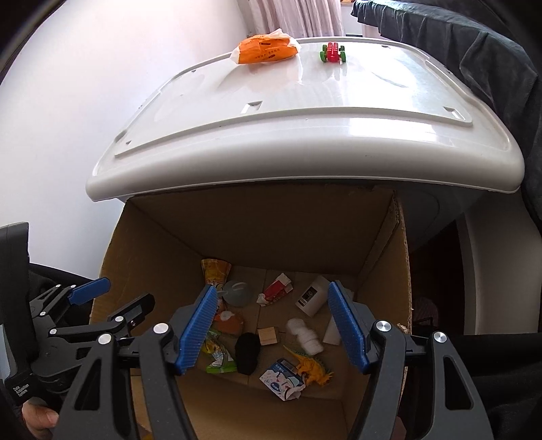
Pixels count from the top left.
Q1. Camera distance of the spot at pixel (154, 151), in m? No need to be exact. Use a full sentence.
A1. Along the camera's viewing axis, the spot at pixel (154, 151) is 0.20 meters out.

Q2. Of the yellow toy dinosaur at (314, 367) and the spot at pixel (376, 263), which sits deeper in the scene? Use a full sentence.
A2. Of the pair the yellow toy dinosaur at (314, 367) and the spot at pixel (376, 263), the one farther out is the yellow toy dinosaur at (314, 367).

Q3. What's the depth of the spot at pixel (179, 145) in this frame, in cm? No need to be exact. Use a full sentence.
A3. The camera sees the spot at pixel (179, 145) at a depth of 19 centimeters.

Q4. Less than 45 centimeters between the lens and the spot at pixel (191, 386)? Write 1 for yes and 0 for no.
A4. 1

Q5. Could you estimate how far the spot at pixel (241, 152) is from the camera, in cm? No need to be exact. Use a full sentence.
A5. From the lens, the spot at pixel (241, 152) is about 15 centimeters away.

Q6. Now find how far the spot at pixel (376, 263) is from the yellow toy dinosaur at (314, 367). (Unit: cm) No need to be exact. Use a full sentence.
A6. A straight line from the yellow toy dinosaur at (314, 367) to the spot at pixel (376, 263) would be 23 centimeters long.

